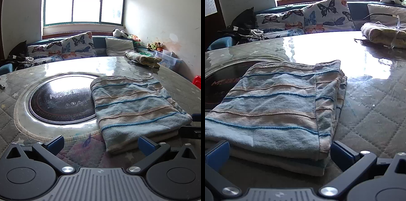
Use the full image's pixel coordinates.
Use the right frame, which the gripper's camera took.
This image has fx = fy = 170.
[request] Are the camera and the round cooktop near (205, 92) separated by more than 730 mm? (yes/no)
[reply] No.
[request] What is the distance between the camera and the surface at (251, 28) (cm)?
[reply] Roughly 181.4 cm.
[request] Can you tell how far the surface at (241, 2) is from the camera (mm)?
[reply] Roughly 1869 mm.
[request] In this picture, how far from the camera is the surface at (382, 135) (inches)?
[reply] Roughly 8.0 in.
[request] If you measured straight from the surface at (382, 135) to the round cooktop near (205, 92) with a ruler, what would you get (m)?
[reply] Roughly 0.387 m.
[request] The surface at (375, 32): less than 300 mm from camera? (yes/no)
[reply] No.
